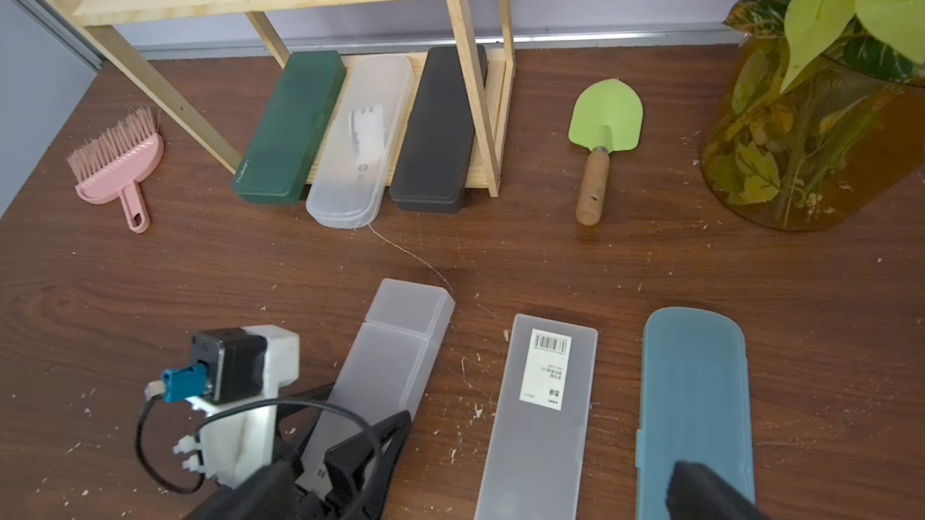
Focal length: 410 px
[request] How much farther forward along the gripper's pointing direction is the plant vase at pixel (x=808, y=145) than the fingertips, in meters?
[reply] 0.247
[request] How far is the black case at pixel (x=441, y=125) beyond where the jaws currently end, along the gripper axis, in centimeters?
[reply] 38.9
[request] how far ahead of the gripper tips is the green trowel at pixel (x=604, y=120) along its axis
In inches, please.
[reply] 15.8
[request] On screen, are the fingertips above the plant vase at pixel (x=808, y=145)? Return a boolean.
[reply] False
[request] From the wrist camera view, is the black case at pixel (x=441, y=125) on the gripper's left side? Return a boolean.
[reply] True
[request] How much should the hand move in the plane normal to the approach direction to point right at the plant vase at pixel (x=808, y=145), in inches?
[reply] right: 10.0, up: 0.9
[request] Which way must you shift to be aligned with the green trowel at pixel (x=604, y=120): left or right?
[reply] right
